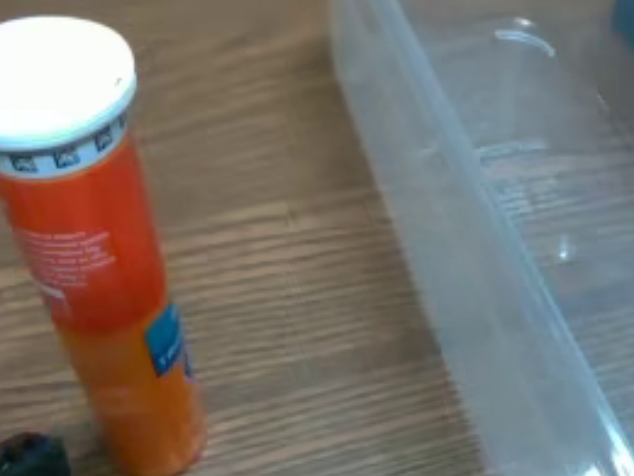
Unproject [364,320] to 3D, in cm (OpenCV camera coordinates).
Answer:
(1.7, 2.8, 27.3)

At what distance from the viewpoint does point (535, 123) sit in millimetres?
337

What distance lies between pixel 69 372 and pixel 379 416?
9.9cm

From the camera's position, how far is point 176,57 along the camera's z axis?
0.375 m

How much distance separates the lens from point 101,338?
0.615 feet

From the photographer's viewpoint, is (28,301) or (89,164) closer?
(89,164)

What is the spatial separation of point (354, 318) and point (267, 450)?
54mm

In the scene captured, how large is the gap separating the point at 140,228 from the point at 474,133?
0.649ft

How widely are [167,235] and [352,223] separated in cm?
6.8

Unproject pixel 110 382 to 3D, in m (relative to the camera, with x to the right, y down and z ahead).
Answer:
(-0.048, 0.034, 0.202)

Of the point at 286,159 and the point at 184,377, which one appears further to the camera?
the point at 286,159

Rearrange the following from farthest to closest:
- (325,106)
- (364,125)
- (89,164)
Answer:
1. (325,106)
2. (364,125)
3. (89,164)

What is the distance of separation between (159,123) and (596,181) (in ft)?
0.603

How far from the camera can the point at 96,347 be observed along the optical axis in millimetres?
191

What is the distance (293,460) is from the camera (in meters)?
0.242

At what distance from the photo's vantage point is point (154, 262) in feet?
0.594

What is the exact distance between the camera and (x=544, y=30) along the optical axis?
37.3 cm

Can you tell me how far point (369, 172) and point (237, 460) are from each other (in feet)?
0.423

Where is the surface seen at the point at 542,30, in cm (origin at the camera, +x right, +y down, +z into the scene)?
(11.1, -10.2, 37.4)

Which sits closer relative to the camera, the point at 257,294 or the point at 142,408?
the point at 142,408

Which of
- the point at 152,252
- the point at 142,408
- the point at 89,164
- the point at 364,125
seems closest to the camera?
the point at 89,164

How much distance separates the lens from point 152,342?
0.194 metres

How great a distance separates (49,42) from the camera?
0.502 feet
